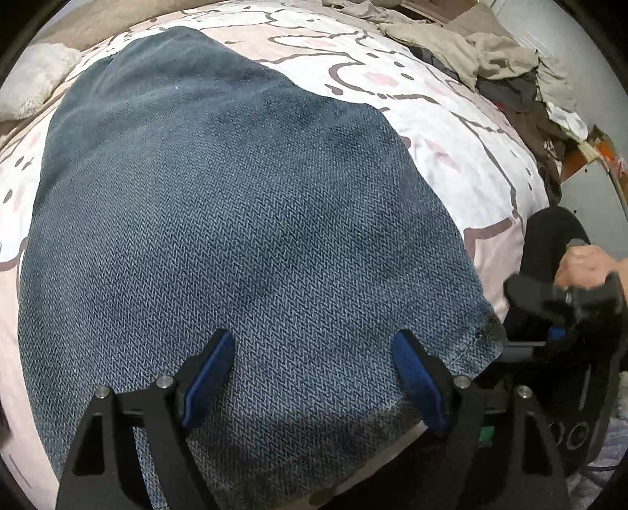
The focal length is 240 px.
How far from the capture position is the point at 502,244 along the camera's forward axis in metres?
0.179

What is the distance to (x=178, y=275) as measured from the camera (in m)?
0.109

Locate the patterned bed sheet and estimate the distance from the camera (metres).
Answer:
(444, 129), 0.226 metres

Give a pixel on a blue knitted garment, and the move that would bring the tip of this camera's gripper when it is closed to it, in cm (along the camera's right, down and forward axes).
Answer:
(236,219), offset (-4.0, -6.1, -0.6)

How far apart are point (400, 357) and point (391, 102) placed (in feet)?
0.886

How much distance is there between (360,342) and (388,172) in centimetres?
11.1

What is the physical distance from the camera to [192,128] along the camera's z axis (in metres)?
0.153

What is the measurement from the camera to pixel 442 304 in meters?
0.120

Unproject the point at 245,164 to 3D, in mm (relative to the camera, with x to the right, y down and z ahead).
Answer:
(-42, -67, 142)

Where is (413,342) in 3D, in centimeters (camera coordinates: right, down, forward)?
(4.5, 3.2, 9.5)

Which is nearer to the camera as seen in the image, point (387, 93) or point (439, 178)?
point (439, 178)

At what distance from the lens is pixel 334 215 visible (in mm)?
135

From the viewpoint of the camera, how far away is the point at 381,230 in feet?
0.439

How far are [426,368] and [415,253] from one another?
0.073 meters

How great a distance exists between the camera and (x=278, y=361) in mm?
103

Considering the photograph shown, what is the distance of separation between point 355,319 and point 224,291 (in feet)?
0.215

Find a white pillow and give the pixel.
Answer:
[36,78]

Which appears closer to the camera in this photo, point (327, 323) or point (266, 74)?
point (327, 323)

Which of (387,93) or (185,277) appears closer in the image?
(185,277)

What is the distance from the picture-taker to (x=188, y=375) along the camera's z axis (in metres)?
0.072
